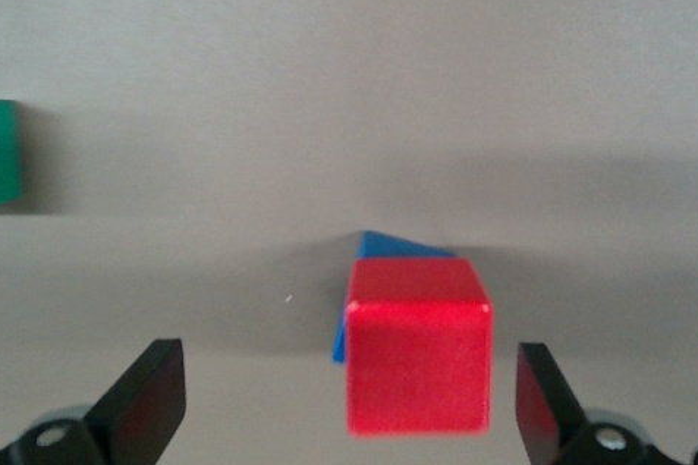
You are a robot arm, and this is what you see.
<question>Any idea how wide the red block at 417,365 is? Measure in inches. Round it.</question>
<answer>~2 inches.</answer>
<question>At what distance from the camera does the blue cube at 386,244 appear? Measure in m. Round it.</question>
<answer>~0.28 metres.</answer>
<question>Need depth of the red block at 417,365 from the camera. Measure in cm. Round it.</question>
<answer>~19 centimetres.</answer>
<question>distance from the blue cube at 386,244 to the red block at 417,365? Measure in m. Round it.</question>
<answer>~0.10 metres.</answer>
